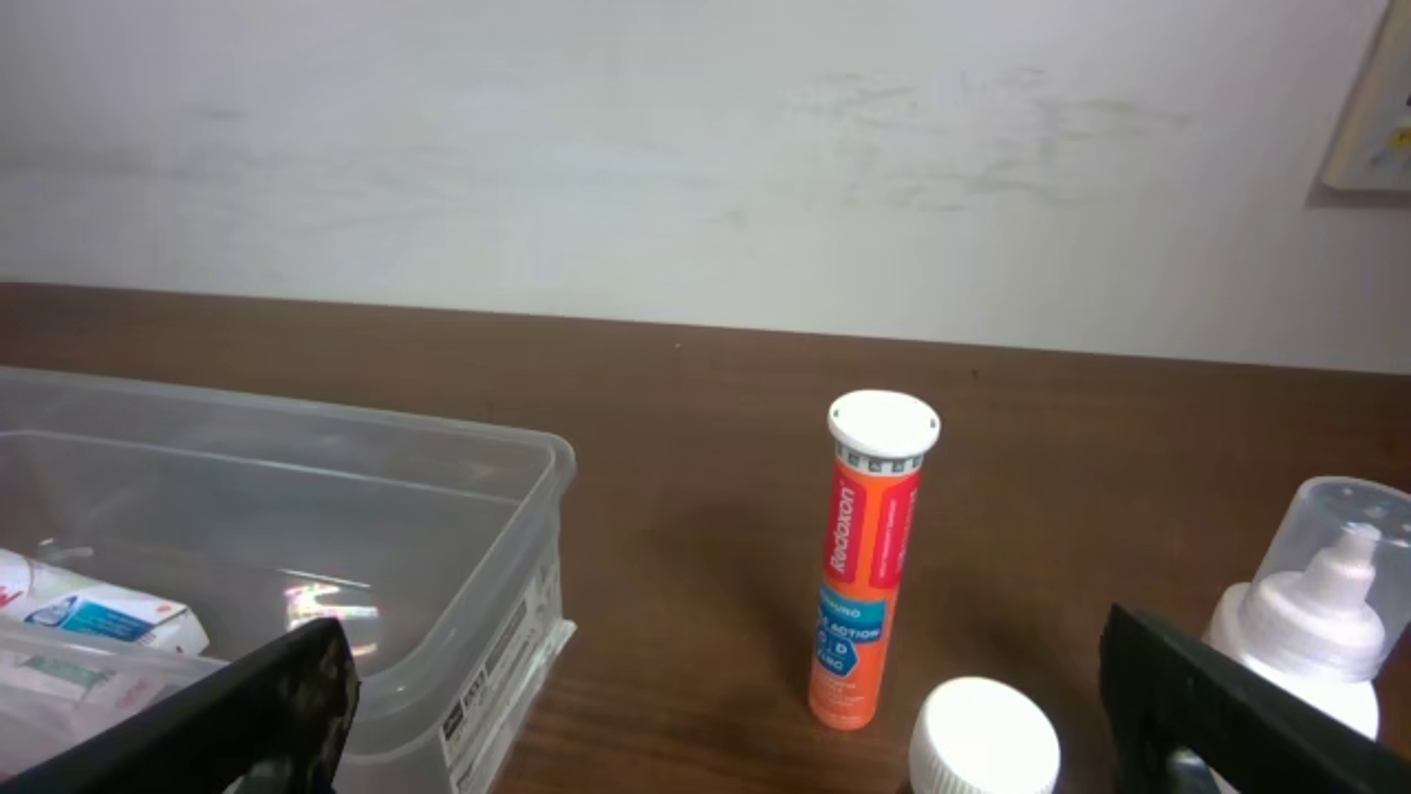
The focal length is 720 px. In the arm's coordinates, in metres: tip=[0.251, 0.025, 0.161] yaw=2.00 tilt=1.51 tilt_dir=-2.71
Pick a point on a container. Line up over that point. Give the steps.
Container: pixel (885, 426)
Where the gripper would land: below the picture
Gap right in the picture ≈ 0.056 m
Gap up in the picture ≈ 0.123 m
Picture right, in the arm's axes = (cos(yaw), sin(yaw)) = (cos(2.00), sin(2.00)) = (-0.416, 0.909)
Picture up, in the arm's axes = (-sin(yaw), cos(yaw)) = (-0.909, -0.416)
Move = gap right · picture right + gap up · picture up = 0.056 · (-0.416, 0.909) + 0.123 · (-0.909, -0.416) = (-0.135, 0.000) m
Target = tip + move = (0.251, 0.025) + (-0.135, 0.000) = (0.116, 0.025) m
Distance to move = √((-0.135)² + 0.000²) = 0.135 m
Lined up before the move (within 0.02 m)? 0.135 ≥ 0.02, so no
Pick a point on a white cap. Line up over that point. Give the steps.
White cap: pixel (982, 739)
Where the gripper would land: below the picture
Gap right in the picture ≈ 0.060 m
Gap up in the picture ≈ 0.032 m
Picture right, in the arm's axes = (cos(yaw), sin(yaw)) = (cos(2.00), sin(2.00)) = (-0.416, 0.909)
Picture up, in the arm's axes = (-sin(yaw), cos(yaw)) = (-0.909, -0.416)
Move = gap right · picture right + gap up · picture up = 0.060 · (-0.416, 0.909) + 0.032 · (-0.909, -0.416) = (-0.054, 0.041) m
Target = tip + move = (0.251, 0.025) + (-0.054, 0.041) = (0.197, 0.066) m
Distance to move = √((-0.054)² + 0.041²) = 0.068 m
Lined up before the move (within 0.02 m)? 0.068 ≥ 0.02, so no
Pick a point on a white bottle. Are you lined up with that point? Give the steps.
White bottle: pixel (1310, 620)
Where the gripper would land: below the picture
Gap right in the picture ≈ 0.156 m
Gap up in the picture ≈ 0.066 m
Picture right, in the arm's axes = (cos(yaw), sin(yaw)) = (cos(2.00), sin(2.00)) = (-0.416, 0.909)
Picture up, in the arm's axes = (-sin(yaw), cos(yaw)) = (-0.909, -0.416)
Move = gap right · picture right + gap up · picture up = 0.156 · (-0.416, 0.909) + 0.066 · (-0.909, -0.416) = (-0.125, 0.114) m
Target = tip + move = (0.251, 0.025) + (-0.125, 0.114) = (0.126, 0.139) m
Distance to move = √((-0.125)² + 0.114²) = 0.169 m
Lined up (within 0.02 m)? 0.169 ≥ 0.02, so no
